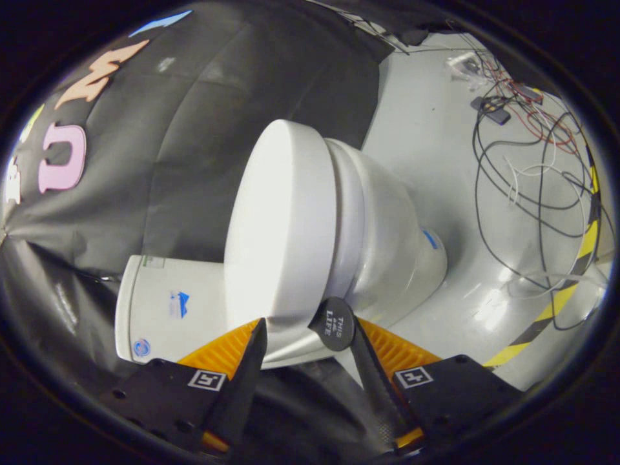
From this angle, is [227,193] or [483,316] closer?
[483,316]

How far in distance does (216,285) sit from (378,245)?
16.26 inches

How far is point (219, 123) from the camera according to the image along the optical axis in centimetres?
49.7

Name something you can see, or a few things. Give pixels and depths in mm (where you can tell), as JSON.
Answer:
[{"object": "white toilet lid", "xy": [279, 219]}, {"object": "white bowl", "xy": [390, 245]}, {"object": "white tank", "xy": [164, 309], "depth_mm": 340}]

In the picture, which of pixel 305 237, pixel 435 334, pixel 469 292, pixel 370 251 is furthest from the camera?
pixel 435 334

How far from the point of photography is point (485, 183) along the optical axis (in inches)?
13.25

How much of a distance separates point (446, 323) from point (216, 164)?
77.3 cm

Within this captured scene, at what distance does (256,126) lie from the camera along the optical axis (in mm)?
547

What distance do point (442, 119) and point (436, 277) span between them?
0.501 metres

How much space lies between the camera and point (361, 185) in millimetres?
164

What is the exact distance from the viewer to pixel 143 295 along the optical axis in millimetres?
336

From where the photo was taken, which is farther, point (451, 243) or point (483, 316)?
point (451, 243)

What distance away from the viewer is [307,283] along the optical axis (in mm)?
137

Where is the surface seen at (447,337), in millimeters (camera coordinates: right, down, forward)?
(304, 261, 338)

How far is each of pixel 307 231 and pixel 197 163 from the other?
57.7 centimetres

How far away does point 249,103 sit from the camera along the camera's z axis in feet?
1.626

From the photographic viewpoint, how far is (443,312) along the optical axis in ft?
1.218

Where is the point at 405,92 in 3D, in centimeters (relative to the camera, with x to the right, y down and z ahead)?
(35.4, -60.6, 56.0)
